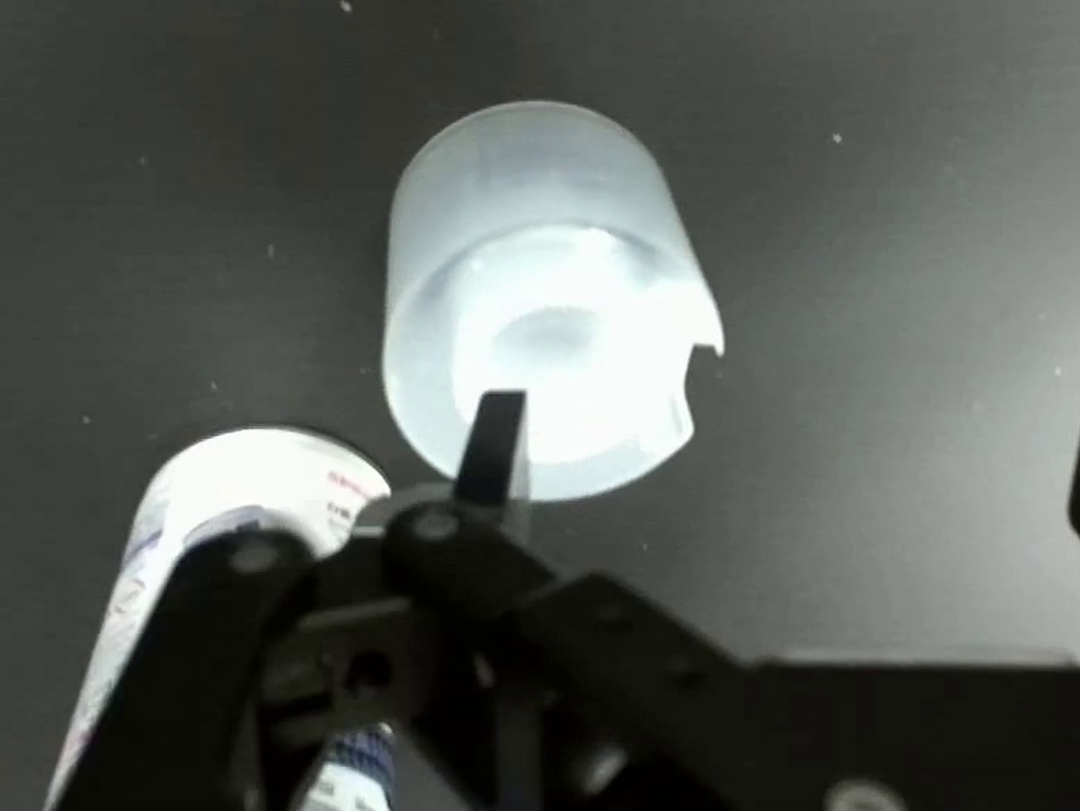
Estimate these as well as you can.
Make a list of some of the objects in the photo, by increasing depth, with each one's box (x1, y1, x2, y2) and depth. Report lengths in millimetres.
1. translucent plastic cap: [383, 103, 723, 500]; 166 mm
2. white bottle: [46, 428, 390, 808]; 224 mm

